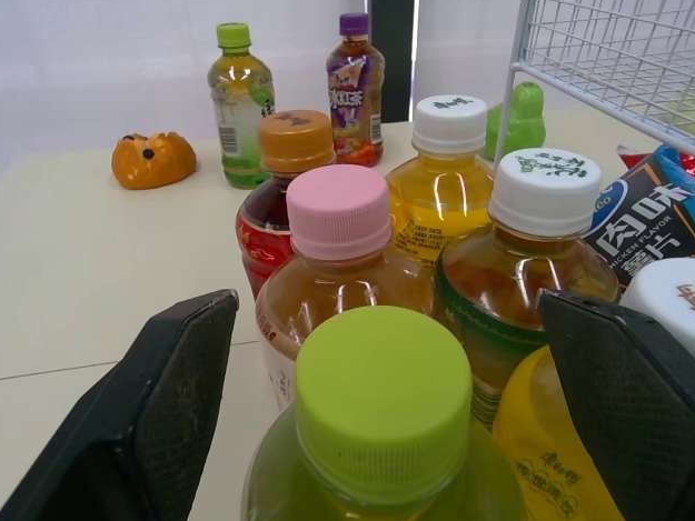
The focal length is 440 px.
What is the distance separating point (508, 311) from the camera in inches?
5.43

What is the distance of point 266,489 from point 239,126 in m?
0.406

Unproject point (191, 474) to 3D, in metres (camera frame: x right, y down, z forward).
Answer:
(-0.026, 0.036, 0.073)

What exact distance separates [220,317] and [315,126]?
10.3 centimetres

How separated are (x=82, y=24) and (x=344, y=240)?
703 mm

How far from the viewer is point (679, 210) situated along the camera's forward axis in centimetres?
21.0

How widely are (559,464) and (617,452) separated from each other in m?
0.028

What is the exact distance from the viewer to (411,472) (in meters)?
0.065

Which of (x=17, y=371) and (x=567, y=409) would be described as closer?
(x=567, y=409)

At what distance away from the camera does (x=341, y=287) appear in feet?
0.449

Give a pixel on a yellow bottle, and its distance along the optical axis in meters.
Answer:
[550,473], 0.099 meters

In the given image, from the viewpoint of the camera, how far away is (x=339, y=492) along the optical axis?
0.228 ft

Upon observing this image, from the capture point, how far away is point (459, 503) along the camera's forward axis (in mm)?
73

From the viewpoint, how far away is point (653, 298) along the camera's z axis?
0.079m

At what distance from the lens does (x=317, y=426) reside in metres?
0.066

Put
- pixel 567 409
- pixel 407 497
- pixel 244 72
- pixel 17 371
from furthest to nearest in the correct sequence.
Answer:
pixel 244 72
pixel 17 371
pixel 567 409
pixel 407 497

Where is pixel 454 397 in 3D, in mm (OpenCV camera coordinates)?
(17, 21, 68)

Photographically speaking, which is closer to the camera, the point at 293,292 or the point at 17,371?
the point at 293,292

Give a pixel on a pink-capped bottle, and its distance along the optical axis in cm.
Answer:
(340, 217), 12.0 cm
